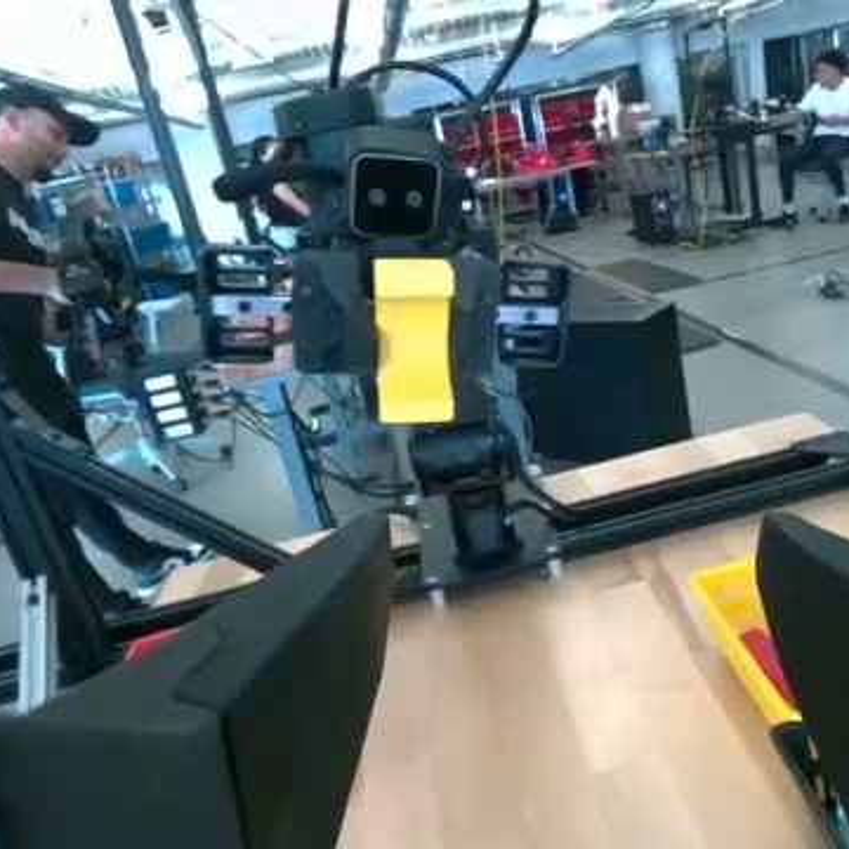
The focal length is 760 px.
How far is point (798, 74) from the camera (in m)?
4.93
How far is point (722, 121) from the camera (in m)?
5.06
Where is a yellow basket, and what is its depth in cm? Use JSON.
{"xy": [725, 590], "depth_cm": 53.1}
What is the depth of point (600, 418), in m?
2.75
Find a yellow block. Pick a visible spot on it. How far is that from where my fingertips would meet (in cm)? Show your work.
Where the fingertips would meet: pixel (588, 547), depth: about 10.9 cm
Yellow block: pixel (411, 281), depth: about 32.0 cm
Forward = object depth - fingertip depth = 32.0 - 10.9 = 21.1 cm
Right of the fingertips: about -5.4 cm
Down from the fingertips: about -7.5 cm
Distance = sqrt(forward^2 + right^2 + down^2) = sqrt(21.1^2 + (-5.4)^2 + (-7.5)^2) = 23.0 cm
